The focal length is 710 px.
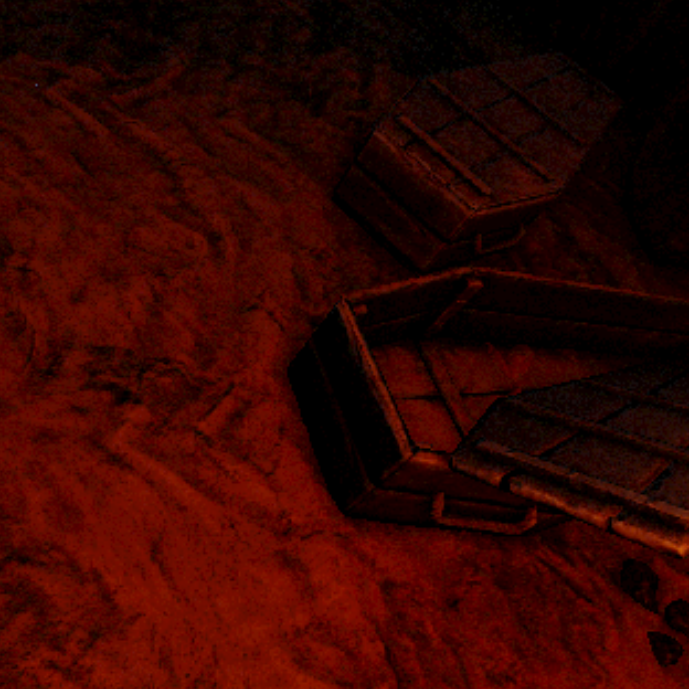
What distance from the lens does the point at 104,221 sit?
216cm

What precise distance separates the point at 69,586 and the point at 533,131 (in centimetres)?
261

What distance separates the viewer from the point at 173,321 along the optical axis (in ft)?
6.66

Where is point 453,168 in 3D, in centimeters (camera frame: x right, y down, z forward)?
(38, -64, 258)

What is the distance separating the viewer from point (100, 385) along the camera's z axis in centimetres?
180

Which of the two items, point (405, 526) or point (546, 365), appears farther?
point (546, 365)

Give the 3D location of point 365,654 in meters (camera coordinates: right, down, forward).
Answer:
(0.03, 0.72, 1.76)

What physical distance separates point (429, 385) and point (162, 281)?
0.95m

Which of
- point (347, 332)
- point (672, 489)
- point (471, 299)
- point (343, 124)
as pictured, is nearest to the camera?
point (672, 489)

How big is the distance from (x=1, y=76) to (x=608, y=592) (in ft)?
8.51

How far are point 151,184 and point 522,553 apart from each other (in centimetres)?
165

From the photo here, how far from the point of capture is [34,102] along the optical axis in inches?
90.6

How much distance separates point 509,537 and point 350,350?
77cm

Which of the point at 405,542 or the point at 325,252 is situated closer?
the point at 405,542

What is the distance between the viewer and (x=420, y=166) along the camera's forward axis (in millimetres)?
2539

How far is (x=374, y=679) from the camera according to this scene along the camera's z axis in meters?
1.75

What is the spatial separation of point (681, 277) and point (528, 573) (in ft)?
7.58

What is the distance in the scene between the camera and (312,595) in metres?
1.79

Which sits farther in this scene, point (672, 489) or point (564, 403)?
point (564, 403)

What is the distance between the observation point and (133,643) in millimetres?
1503

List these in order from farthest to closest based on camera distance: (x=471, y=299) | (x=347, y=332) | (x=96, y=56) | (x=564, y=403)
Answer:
(x=96, y=56) > (x=471, y=299) > (x=564, y=403) > (x=347, y=332)

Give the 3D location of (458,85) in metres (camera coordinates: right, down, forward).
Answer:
(0.48, -1.14, 3.09)

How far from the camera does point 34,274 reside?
1.88 meters
